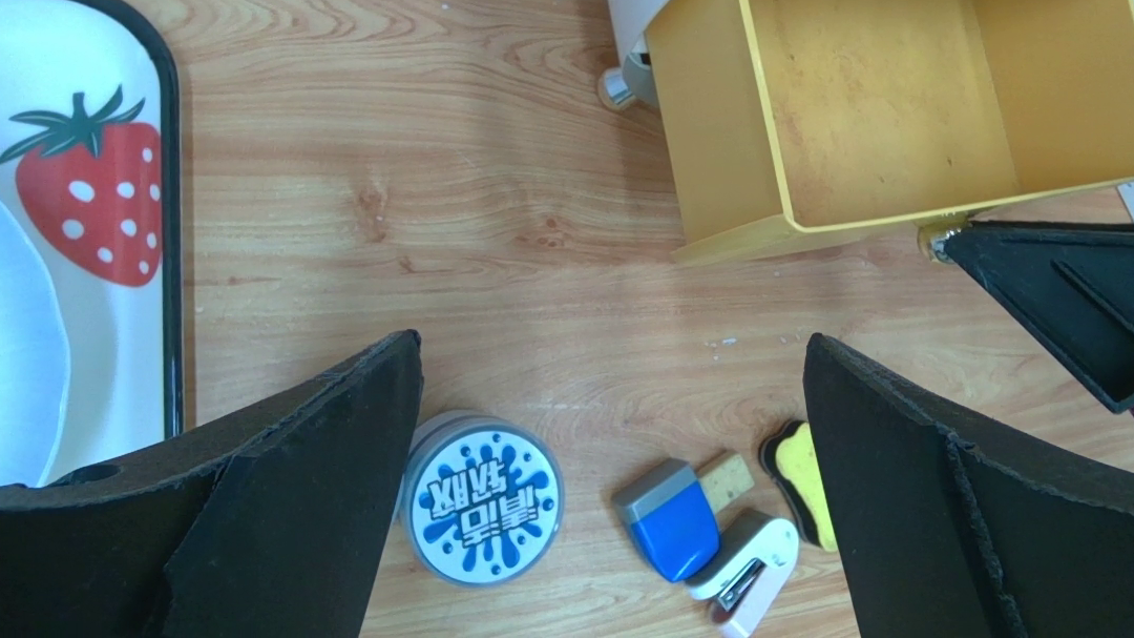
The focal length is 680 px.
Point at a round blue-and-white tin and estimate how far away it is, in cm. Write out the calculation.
Pixel: (482, 489)
Endpoints: (462, 585), (500, 420)
Size in pixels = √((500 - 462)² + (585 - 420)²) = 169 px
Physical size ≈ 6.4 cm
Depth = focal length × physical size / size in pixels = 680 × 6.4 / 169 = 25.8 cm
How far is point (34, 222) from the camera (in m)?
0.278
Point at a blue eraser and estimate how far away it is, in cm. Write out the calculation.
Pixel: (664, 510)
Endpoints: (645, 474), (697, 570)
Size in pixels = √((697 - 645)² + (570 - 474)²) = 109 px
Physical size ≈ 5.6 cm
Depth = focal length × physical size / size in pixels = 680 × 5.6 / 109 = 34.9 cm
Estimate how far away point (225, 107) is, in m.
0.314
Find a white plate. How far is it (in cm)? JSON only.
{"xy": [1, 345], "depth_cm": 24.1}
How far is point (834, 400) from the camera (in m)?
0.128
